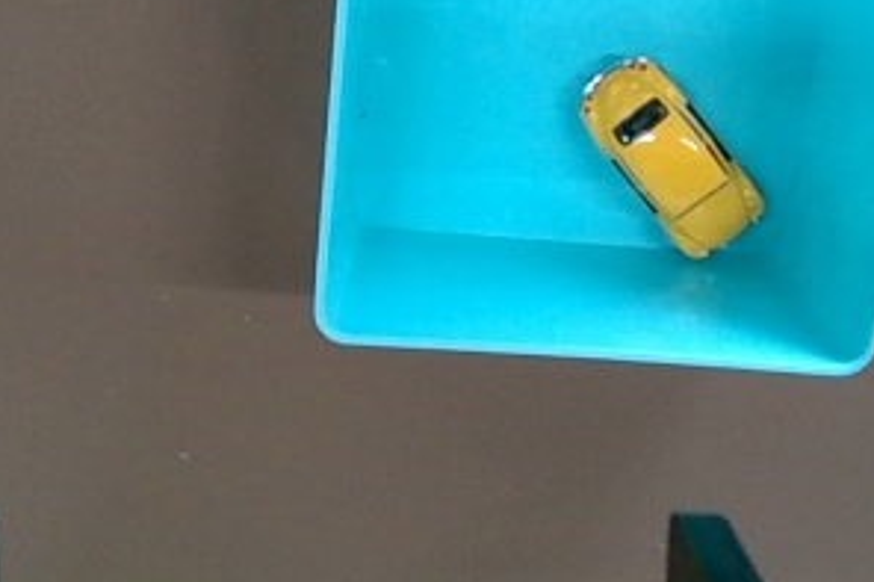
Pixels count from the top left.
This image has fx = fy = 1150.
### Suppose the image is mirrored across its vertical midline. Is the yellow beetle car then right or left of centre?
Left.

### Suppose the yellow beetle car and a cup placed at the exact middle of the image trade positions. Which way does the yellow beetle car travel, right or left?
Left.

